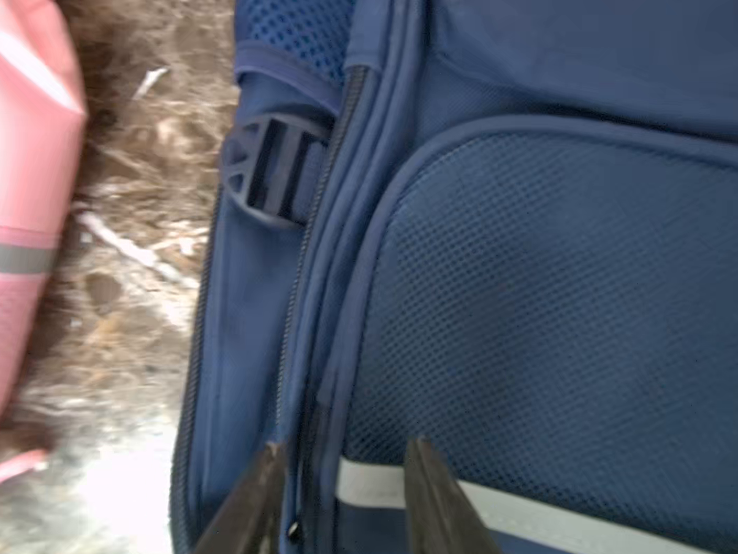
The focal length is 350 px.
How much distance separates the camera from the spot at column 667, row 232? 0.104 m
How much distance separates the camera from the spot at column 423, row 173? 0.102 m
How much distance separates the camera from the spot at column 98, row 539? 0.138 m
